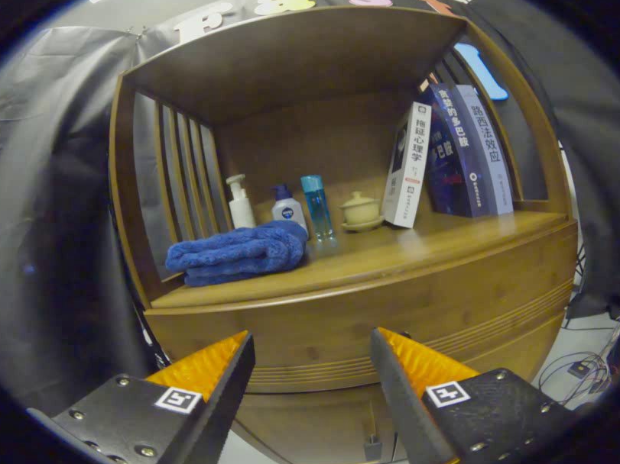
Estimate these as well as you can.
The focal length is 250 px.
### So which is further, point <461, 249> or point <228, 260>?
point <228, 260>

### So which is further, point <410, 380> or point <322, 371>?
point <322, 371>

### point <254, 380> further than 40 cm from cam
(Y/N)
N

